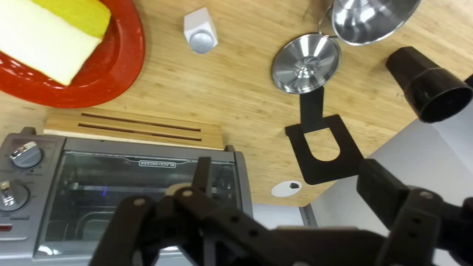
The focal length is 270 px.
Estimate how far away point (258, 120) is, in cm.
58.4
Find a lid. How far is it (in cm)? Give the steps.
Position in the image: (306, 62)
Edges: (273, 80), (339, 47)
Span in pixels = sqrt((339 - 273)^2 + (80 - 47)^2) = 74 px
Real span: about 12.4 cm
Distance = focal length * real span / span in pixels = 270 * 12.4 / 74 = 45.2 cm
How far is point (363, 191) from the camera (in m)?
0.155
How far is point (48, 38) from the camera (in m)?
0.355
